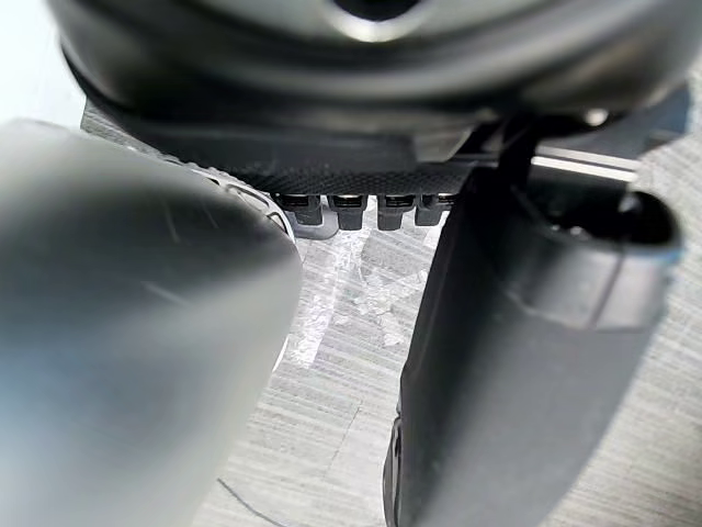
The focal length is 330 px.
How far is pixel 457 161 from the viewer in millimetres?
59

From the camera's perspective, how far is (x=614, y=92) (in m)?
0.038

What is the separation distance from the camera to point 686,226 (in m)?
0.631

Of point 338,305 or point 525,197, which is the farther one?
point 338,305

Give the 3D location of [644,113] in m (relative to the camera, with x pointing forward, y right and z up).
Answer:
(0.041, 0.035, 0.021)

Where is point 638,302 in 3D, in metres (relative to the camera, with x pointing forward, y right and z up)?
(0.037, 0.031, -0.003)

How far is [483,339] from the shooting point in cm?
4.5

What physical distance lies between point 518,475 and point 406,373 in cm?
3.0

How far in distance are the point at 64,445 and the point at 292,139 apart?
0.171 m

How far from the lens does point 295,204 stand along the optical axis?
0.333 feet

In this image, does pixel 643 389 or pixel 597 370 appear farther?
pixel 643 389

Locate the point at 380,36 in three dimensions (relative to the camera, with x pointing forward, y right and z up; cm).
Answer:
(3.7, 0.2, 2.8)

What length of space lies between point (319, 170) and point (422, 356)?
44 millimetres

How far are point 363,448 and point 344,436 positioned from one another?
57mm

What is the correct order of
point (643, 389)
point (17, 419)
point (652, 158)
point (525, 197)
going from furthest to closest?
point (643, 389)
point (652, 158)
point (17, 419)
point (525, 197)

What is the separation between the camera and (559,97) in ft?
0.131

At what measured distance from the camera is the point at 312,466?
0.730m

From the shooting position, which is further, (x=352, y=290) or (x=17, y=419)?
(x=352, y=290)

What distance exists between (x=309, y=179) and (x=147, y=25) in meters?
0.043

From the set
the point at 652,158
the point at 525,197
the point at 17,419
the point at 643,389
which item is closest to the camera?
the point at 525,197

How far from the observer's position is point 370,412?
706mm

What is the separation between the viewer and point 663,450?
82.7 cm

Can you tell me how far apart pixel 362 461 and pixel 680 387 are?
768 mm
